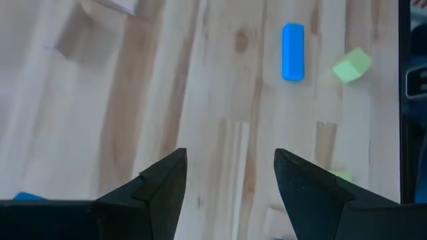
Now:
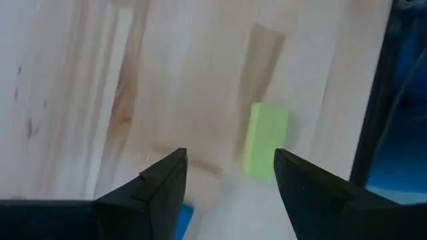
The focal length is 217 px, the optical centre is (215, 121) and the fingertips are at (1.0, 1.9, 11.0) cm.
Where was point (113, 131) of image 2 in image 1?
[244, 198]
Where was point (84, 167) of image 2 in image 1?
[229, 225]
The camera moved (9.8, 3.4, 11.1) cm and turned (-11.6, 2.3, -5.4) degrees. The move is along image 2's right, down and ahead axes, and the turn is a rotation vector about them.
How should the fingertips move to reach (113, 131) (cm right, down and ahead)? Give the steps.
Match in image 1: (244, 198)
Lens distortion: small
With the camera's turn undone = (244, 198) rotated by (11.6, -2.3, 5.4) degrees = (229, 153)
Parallax in x = 229 − 113 = 116 px
Pixels from centre = 229 − 215 = 14 px
Depth = (focal length × move right − pixels from centre × move ahead) ÷ parallax = (217 × 9.8 − 14 × 11.1) ÷ 116 = (2126.6 − 155.4) ÷ 116 = 1971.2 ÷ 116 = 17.0 cm
Right of the camera = (x − centre x) × depth ÷ focal length = (113 − 215) × 17.0 ÷ 217 = -8.0 cm
Down from the camera = (y − centre y) × depth ÷ focal length = (131 − 121) × 17.0 ÷ 217 = 0.8 cm
From the fingertips = (right, down, depth) − fingertips = (-8.0, 0.8, 17.0) − (1.0, 1.9, 11.0) = (-9.0, -1.1, 6.0) cm
Would closing now pinch that exact spot? no
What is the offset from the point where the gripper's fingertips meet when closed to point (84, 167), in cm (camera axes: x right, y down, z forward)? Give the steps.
Match in image 1: (229, 225)
Lens distortion: small
With the camera's turn undone = (229, 225) rotated by (11.6, -2.3, 5.4) degrees = (212, 175)
Parallax in x = 212 − 84 = 128 px
Pixels from centre = 212 − 215 = -3 px
Depth = (focal length × move right − pixels from centre × move ahead) ÷ parallax = (217 × 9.8 − (-3) × 11.1) ÷ 128 = (2126.6 − (-33.3)) ÷ 128 = 2159.9 ÷ 128 = 16.9 cm
Right of the camera = (x − centre x) × depth ÷ focal length = (84 − 215) × 16.9 ÷ 217 = -10.2 cm
Down from the camera = (y − centre y) × depth ÷ focal length = (167 − 121) × 16.9 ÷ 217 = 3.6 cm
From the fingertips = (right, down, depth) − fingertips = (-10.2, 3.6, 16.9) − (1.0, 1.9, 11.0) = (-11.2, 1.7, 5.9) cm
Would closing now pinch that exact spot? no
